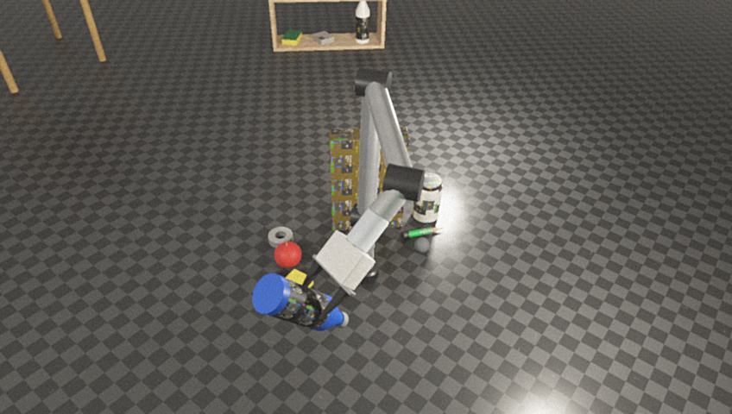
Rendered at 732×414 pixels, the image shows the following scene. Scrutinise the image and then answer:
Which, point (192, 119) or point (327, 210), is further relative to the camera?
point (192, 119)

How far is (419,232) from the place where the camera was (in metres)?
1.494

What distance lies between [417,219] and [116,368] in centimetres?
86.3

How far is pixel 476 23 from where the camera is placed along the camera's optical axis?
8.983 feet

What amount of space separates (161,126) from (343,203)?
878mm

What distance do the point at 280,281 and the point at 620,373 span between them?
2.700ft

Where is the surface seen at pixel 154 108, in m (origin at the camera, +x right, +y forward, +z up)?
(-0.810, 2.018, 0.379)

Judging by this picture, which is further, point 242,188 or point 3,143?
point 3,143

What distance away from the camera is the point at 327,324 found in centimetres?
92.5

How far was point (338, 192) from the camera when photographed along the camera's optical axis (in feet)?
4.669

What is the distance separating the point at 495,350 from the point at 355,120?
1065 millimetres

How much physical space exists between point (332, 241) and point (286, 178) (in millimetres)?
811

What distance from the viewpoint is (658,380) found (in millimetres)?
1164

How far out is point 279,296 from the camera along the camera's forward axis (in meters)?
0.827

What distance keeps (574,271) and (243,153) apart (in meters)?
1.108

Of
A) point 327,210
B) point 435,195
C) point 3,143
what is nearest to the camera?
point 435,195

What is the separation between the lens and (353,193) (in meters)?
1.430

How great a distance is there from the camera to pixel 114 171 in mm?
1708

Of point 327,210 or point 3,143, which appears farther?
point 3,143

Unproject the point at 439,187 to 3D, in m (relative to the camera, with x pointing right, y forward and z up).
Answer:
(0.207, 1.474, 0.054)

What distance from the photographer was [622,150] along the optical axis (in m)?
1.860

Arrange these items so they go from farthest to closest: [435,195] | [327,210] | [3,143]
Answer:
[3,143]
[327,210]
[435,195]

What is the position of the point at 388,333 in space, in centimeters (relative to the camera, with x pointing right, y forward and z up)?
(5.2, 124.6, -30.0)
